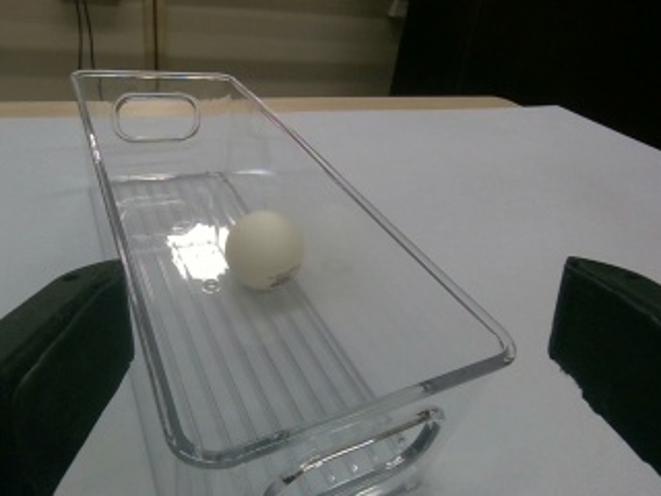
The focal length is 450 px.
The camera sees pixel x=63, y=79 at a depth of 1289 mm.
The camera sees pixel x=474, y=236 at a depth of 335 mm.
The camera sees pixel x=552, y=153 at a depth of 513 mm.
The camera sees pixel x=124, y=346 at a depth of 82 mm.
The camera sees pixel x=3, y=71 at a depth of 1202 mm.
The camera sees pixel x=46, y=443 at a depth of 60 mm.
